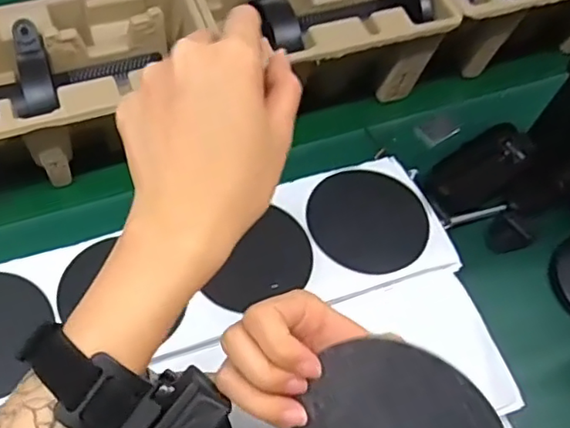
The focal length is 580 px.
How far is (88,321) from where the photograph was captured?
0.802 ft

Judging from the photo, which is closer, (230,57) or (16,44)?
(230,57)

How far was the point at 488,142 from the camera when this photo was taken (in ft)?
2.004

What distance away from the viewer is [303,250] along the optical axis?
451 millimetres

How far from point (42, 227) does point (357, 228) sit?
0.295 m

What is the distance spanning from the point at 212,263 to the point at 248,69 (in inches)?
3.43

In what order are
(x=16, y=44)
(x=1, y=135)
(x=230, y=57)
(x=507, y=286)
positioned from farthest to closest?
1. (x=507, y=286)
2. (x=16, y=44)
3. (x=1, y=135)
4. (x=230, y=57)

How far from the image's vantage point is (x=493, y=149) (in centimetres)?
60.9

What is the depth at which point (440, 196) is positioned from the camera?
56.0cm

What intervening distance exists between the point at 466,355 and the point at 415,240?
9.4cm

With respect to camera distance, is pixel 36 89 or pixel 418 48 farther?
pixel 418 48

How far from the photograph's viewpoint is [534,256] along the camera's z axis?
1.836ft

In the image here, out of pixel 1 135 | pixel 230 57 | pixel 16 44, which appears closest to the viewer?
pixel 230 57

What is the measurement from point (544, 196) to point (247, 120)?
418 millimetres

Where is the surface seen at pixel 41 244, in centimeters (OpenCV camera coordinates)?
(-23.5, 3.0, 52.6)

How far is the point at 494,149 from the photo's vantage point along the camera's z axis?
0.609m

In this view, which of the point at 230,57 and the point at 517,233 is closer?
the point at 230,57

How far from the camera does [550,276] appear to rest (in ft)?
1.800

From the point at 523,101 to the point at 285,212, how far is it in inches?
12.45

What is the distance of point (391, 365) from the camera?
0.254 m

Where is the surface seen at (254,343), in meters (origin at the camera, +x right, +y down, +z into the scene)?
(-0.015, 0.062, 0.272)

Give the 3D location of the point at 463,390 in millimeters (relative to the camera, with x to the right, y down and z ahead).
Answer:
(71, 72, 242)

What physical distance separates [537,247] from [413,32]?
224mm
